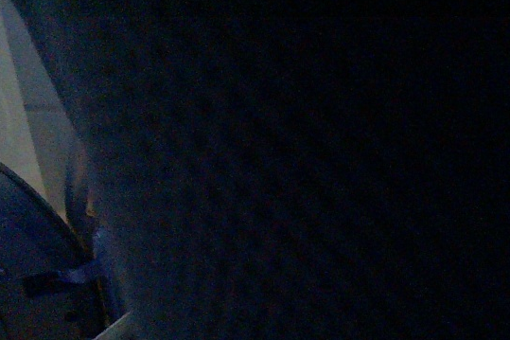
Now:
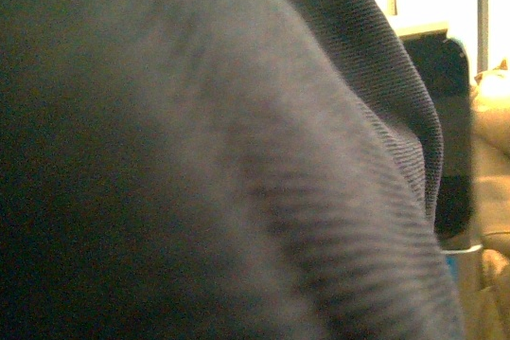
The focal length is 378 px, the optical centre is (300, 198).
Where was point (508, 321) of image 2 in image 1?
out of view
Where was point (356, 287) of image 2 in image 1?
moved
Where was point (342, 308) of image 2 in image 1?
moved
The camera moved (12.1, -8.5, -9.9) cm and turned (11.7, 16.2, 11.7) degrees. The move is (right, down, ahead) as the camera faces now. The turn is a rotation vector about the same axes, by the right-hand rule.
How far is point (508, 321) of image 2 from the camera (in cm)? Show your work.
Match in image 1: out of view, so can't triangulate
Depth by eye ≈ 28.9 cm
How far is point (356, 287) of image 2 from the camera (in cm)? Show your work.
Match in image 1: it moved, so can't triangulate
Depth by eye ≈ 6.0 cm
